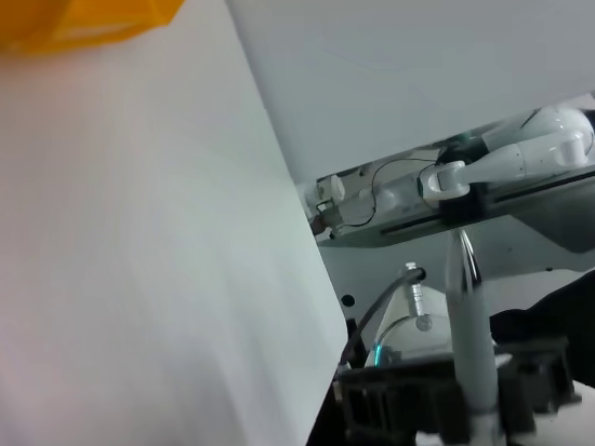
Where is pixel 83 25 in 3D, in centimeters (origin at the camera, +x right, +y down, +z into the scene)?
(-12.0, -11.1, 37.5)

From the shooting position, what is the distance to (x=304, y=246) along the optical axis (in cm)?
76.5

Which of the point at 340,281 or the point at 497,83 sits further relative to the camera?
the point at 340,281

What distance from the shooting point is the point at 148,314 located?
1.493 feet

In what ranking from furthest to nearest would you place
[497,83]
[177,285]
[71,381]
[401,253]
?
[401,253] > [497,83] > [177,285] > [71,381]

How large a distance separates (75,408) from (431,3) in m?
0.54

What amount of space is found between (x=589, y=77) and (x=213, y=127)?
0.39 meters

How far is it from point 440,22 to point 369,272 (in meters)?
1.48

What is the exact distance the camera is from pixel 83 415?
1.228 ft

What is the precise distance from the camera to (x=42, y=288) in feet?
1.22

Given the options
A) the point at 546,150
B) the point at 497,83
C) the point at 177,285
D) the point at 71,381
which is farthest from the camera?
the point at 546,150

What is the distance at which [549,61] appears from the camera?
692mm

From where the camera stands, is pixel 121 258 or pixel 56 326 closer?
pixel 56 326

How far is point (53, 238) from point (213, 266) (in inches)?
7.18

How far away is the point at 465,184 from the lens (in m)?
1.84

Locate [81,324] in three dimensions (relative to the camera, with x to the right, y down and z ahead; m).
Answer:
(-0.128, 0.060, 0.393)

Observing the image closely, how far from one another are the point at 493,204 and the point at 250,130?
1.40 m

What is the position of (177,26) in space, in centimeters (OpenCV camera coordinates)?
(-11.1, -18.3, 61.8)

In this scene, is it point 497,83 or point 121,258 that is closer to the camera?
point 121,258

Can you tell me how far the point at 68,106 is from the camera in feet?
1.44

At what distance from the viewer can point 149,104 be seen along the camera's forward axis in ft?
1.75

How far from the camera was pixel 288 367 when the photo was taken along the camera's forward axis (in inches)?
25.04

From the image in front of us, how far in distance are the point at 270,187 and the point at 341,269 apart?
4.801 feet
